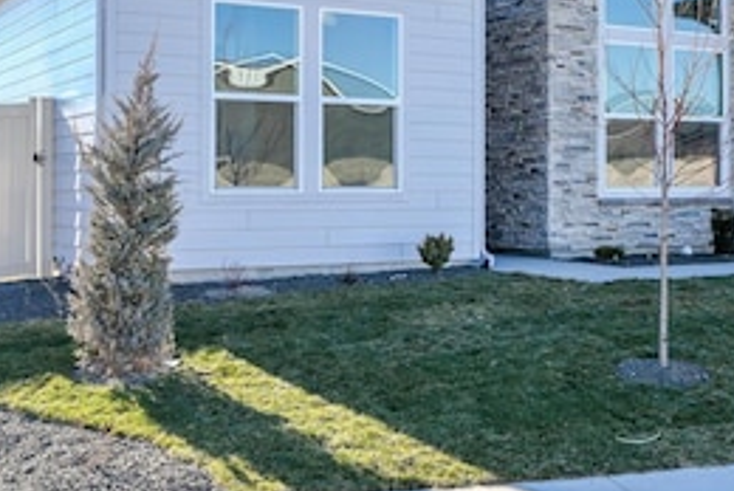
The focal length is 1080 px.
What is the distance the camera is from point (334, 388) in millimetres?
7207

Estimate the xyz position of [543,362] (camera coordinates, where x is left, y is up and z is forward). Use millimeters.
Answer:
(-1256, -831, 7660)

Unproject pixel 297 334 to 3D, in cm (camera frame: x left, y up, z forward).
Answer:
(50, -67, 855)

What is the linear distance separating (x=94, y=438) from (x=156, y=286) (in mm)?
1388

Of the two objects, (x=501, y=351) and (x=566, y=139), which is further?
(x=566, y=139)

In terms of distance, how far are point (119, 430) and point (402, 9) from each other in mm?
6531

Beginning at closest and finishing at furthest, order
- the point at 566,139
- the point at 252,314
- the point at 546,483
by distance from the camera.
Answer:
the point at 546,483 → the point at 252,314 → the point at 566,139

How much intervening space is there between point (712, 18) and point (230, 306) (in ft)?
26.8

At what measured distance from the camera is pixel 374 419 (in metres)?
6.60

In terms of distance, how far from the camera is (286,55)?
11295mm

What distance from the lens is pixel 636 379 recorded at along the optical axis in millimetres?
7299

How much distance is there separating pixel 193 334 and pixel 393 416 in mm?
2588

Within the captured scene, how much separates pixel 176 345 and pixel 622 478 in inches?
155

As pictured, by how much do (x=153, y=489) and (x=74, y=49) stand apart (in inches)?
275

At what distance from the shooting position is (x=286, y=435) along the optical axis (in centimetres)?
632

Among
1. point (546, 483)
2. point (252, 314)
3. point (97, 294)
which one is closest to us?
point (546, 483)

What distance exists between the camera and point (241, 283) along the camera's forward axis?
1092 cm

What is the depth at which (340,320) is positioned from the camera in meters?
8.96

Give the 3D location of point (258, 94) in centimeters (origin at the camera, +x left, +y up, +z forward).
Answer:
(108, 155, 1124)

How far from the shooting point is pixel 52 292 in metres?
10.4

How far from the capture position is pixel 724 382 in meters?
7.30

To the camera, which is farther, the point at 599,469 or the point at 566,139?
the point at 566,139
